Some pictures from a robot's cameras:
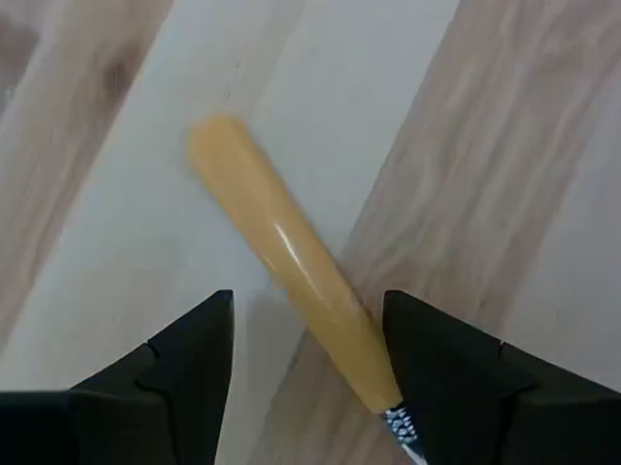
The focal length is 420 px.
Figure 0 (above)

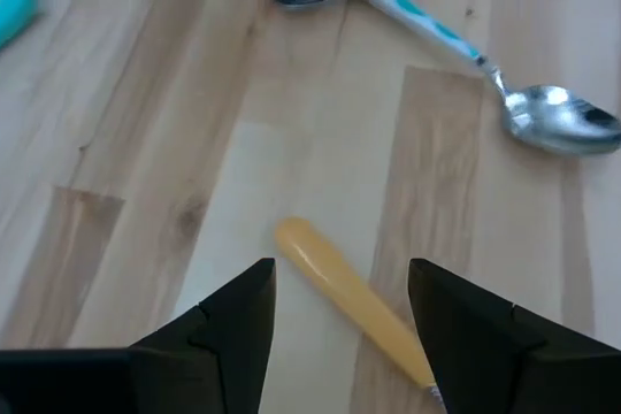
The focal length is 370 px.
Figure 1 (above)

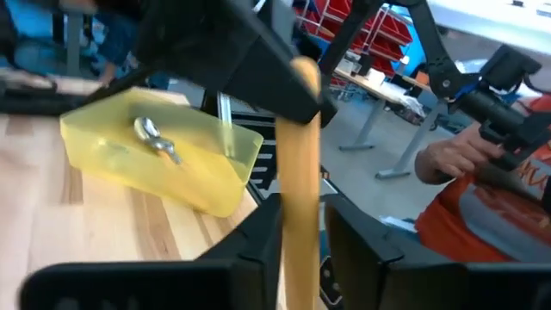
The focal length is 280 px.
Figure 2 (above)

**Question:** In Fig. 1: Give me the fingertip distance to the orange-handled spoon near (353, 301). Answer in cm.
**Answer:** 6.5 cm

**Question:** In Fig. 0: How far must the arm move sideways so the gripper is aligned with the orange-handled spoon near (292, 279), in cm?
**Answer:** 0.4 cm to the left

